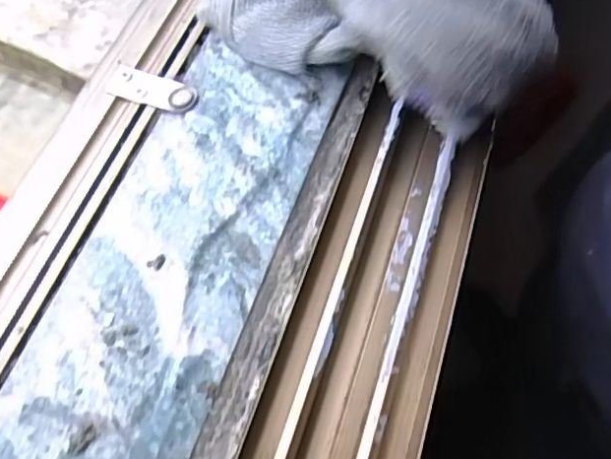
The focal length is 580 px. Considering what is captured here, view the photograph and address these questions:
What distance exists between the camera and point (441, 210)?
299mm

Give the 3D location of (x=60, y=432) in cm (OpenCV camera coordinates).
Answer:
(-10.2, 8.3, 27.3)

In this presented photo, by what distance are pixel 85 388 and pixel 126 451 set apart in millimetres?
32

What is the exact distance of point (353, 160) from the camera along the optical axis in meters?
0.323

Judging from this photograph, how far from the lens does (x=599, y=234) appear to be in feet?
1.086

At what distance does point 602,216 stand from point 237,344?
22.1cm

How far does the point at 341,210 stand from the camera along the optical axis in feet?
1.058

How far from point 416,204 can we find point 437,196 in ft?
0.048

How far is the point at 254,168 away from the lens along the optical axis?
1.024 ft

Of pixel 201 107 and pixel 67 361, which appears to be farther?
pixel 201 107

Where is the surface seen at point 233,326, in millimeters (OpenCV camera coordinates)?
(-33, 44, 289)

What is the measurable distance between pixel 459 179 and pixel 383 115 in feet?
0.189

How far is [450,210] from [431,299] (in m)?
0.049

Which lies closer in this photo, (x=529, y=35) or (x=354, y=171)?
(x=529, y=35)

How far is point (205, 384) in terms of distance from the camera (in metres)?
0.279

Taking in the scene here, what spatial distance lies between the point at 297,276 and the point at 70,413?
0.113 m

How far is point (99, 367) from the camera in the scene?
27.9cm

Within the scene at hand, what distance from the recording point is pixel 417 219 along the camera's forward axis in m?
0.307

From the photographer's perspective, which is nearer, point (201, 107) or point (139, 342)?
point (139, 342)

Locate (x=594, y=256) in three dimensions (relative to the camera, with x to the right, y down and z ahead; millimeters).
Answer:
(173, 15, 333)

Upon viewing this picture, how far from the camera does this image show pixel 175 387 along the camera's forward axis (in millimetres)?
277
